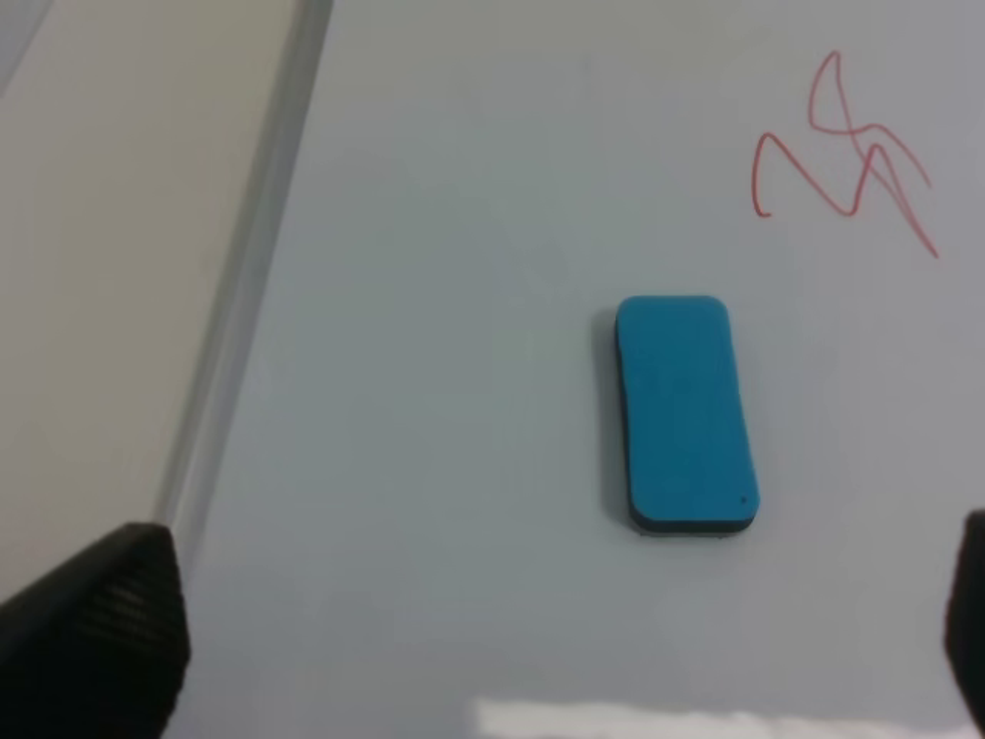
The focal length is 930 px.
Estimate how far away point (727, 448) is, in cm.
38.3
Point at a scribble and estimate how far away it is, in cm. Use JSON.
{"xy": [859, 188], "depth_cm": 47.9}
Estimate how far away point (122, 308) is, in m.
0.453
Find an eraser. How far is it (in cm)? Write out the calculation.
Location: (685, 413)
Opposite edges: (622, 420), (742, 411)
Size in pixels = √((742 − 622)² + (420 − 411)²) = 120 px
Physical size ≈ 5.0 cm
Depth = focal length × physical size ÷ size in pixels = 930 × 5.0 ÷ 120 = 38.8 cm
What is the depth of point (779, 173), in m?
0.485
